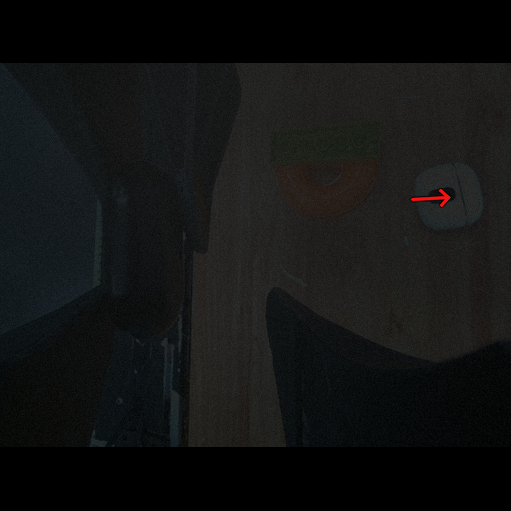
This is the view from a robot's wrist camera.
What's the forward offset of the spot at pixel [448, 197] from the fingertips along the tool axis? 5.2 inches
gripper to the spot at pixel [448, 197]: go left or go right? Right
